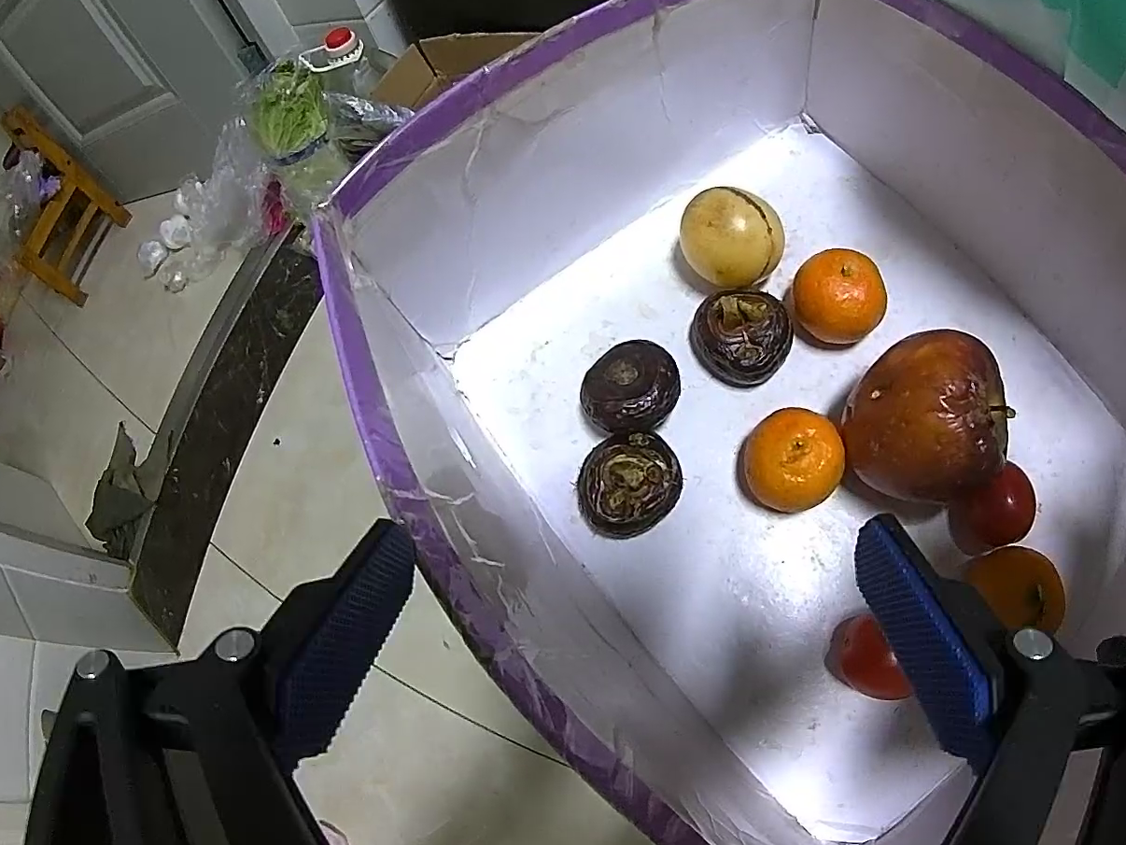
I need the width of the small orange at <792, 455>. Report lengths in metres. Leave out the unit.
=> 0.038
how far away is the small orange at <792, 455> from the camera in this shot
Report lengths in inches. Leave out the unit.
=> 7.8
